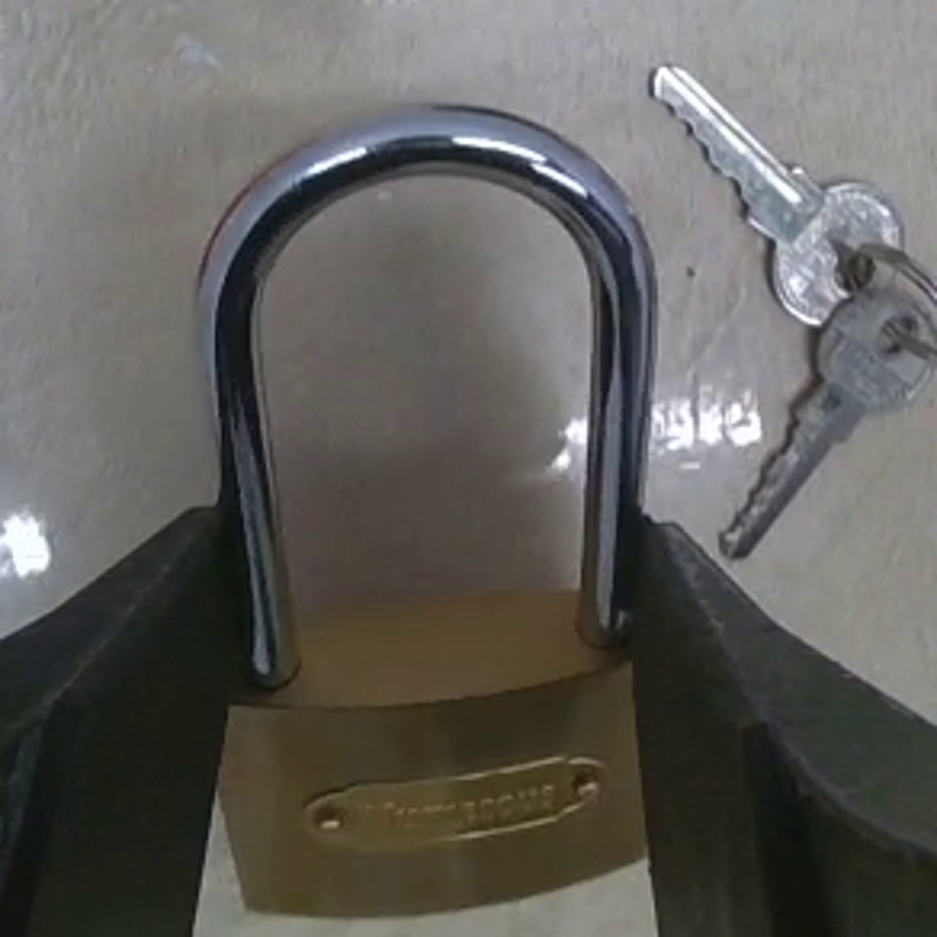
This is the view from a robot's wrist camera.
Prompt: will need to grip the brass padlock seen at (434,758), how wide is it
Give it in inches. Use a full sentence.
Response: The real-world width of the brass padlock seen at (434,758) is close to 1.8 inches.

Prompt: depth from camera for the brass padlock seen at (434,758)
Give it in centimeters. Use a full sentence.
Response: Looking through the camera, the brass padlock seen at (434,758) is about 14.6 centimeters away.

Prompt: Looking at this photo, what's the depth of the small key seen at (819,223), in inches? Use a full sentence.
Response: The depth of the small key seen at (819,223) is 6.7 inches.

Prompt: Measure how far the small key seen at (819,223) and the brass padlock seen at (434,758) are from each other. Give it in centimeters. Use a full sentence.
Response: In the real scene, the small key seen at (819,223) and the brass padlock seen at (434,758) are separated by 8.6 centimeters, point to point.

